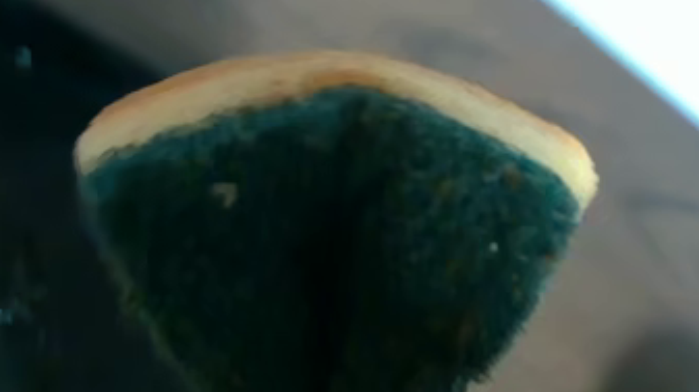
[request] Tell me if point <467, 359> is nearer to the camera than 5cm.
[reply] Nope.
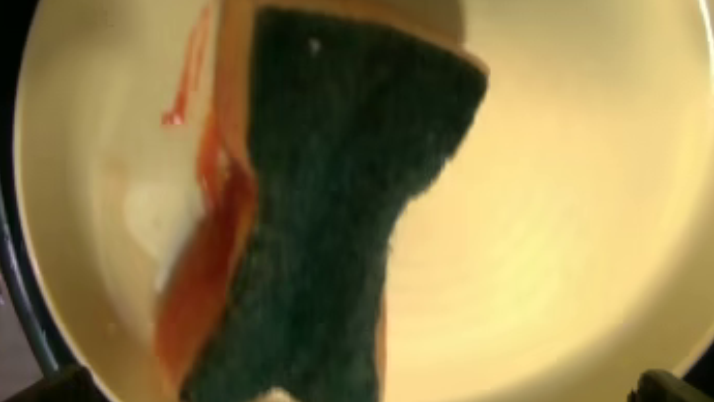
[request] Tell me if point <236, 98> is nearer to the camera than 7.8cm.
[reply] Nope.
